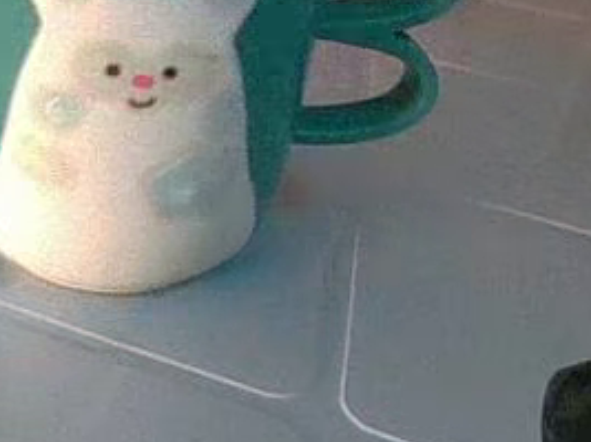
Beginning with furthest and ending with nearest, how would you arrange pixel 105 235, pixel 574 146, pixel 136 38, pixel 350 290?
pixel 574 146 → pixel 350 290 → pixel 105 235 → pixel 136 38

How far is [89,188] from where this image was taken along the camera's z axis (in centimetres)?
17.3

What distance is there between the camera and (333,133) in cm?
21.0

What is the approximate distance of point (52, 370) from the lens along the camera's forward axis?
169 mm

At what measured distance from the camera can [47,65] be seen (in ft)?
0.522

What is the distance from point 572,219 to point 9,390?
0.538ft

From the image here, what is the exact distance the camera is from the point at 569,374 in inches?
3.98

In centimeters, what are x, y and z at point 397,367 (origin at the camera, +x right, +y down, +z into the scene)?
(2.1, 3.1, 18.6)

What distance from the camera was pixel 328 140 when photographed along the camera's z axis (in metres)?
0.210

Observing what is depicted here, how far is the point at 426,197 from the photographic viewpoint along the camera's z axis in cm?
25.5

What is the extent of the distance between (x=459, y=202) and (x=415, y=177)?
16 mm

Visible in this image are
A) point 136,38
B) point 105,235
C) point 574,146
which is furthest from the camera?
point 574,146

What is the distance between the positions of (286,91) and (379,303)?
53mm

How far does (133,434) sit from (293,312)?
5.3cm

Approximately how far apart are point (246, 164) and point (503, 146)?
5.22 inches

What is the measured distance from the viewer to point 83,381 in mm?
167

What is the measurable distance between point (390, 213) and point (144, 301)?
0.080 metres

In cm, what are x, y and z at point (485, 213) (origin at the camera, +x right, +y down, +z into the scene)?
(5.1, -0.1, 25.3)

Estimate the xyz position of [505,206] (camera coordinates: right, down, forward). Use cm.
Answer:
(5.7, -0.3, 25.8)

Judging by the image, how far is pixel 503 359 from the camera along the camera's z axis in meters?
0.195

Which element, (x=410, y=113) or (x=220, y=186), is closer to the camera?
(x=220, y=186)

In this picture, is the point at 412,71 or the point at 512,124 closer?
the point at 412,71

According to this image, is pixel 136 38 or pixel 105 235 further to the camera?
pixel 105 235
